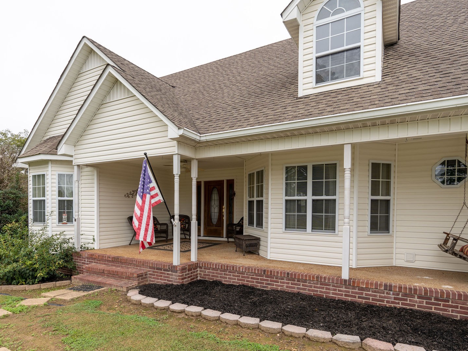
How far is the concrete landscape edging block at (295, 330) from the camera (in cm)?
385.9
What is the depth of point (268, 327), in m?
4.00
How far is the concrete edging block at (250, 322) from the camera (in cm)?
414.1
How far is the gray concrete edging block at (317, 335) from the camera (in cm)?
372.5
